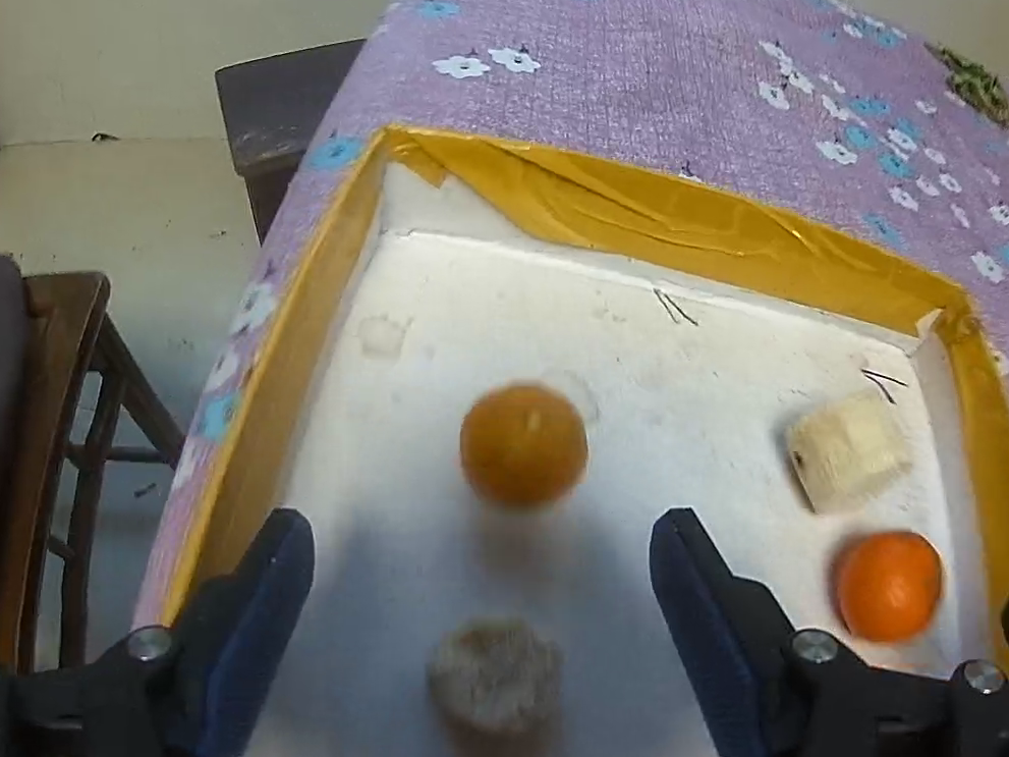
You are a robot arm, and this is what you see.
Input: How far should the jaws open to grab the dull orange fruit at (522, 443)?
(a) 0.015 m (b) 0.066 m (c) 0.032 m
Output: c
Input: For the log: distance between the purple flowered cloth at (693, 61) and the shallow white tray at (327, 285)?
(a) 0.273 m (b) 0.437 m
Output: a
Input: Farther one, the purple flowered cloth at (693, 61) or the shallow white tray at (327, 285)?
(a) the shallow white tray (b) the purple flowered cloth
Output: b
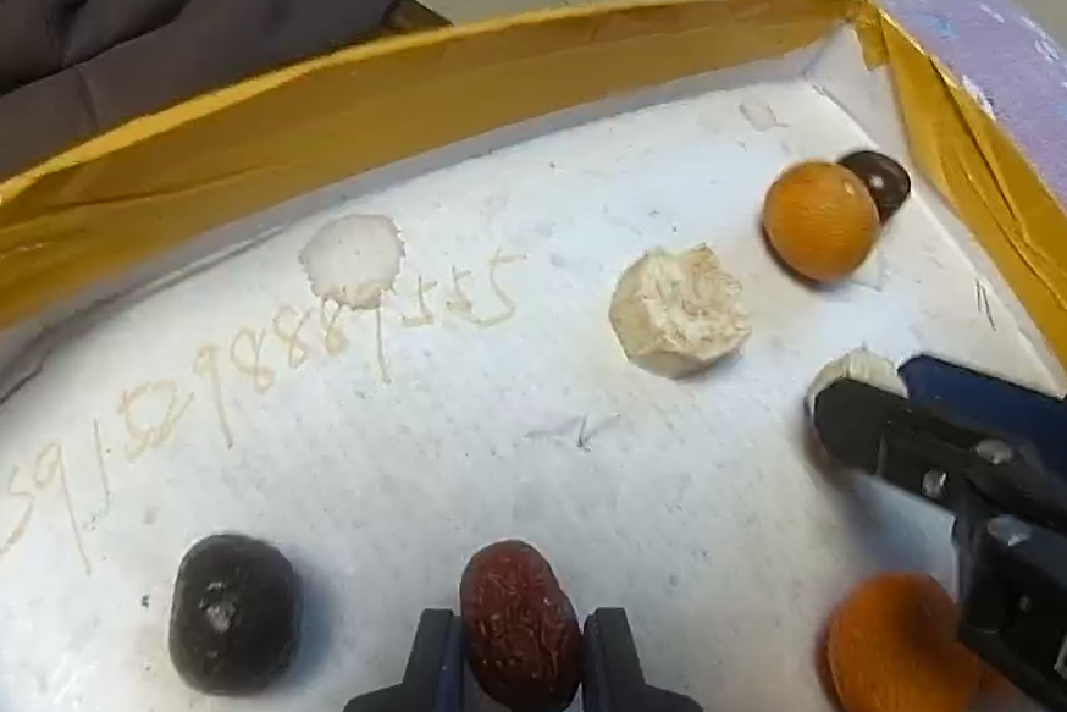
Input: How far should the jaws open to grab the pale chunk at (679, 325)?
(a) 0.017 m (b) 0.030 m
Output: b
Input: For the log: distance between the dark plum at (235, 612) and the red date at (519, 627)?
(a) 0.044 m (b) 0.031 m (c) 0.021 m
Output: a
Input: Farther one, the orange at (821, 222) or the dark plum at (235, 612)?
(a) the orange (b) the dark plum
Output: a
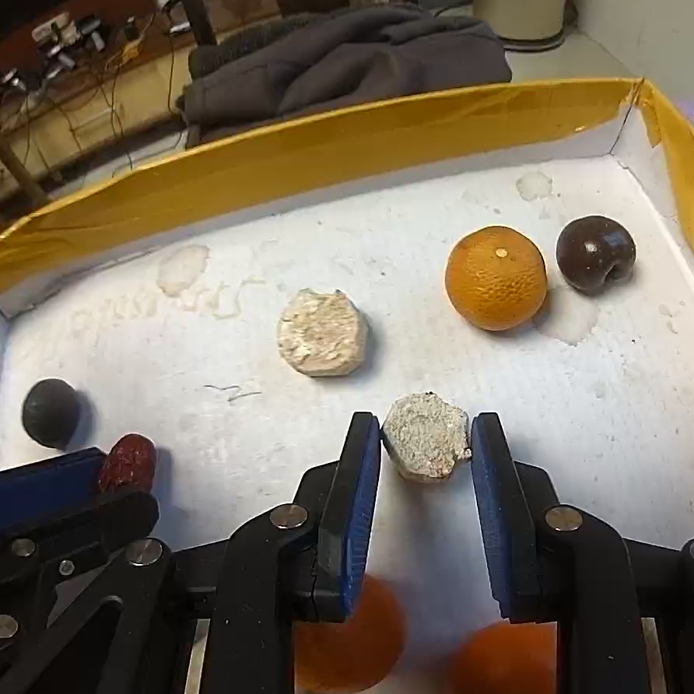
Input: For the log: distance between the tray at (299, 157) and the dark plum at (594, 254)?
(a) 0.297 m (b) 0.108 m (c) 0.493 m (d) 0.179 m
Output: b
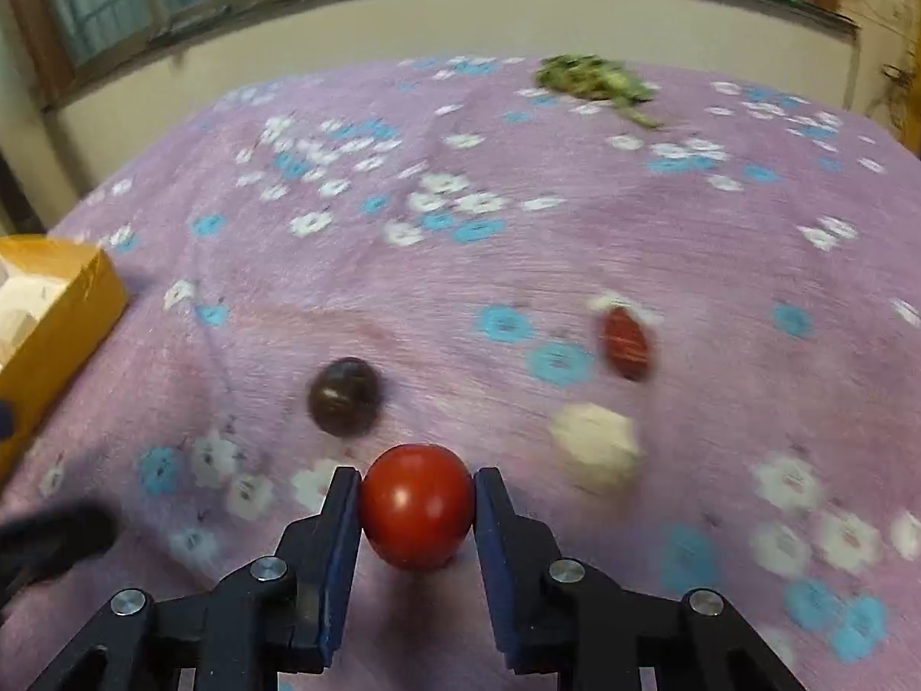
Input: For the log: distance between the tray at (56, 347) and the red date at (626, 339)?
(a) 0.478 m (b) 0.089 m (c) 0.273 m (d) 0.156 m
Output: c
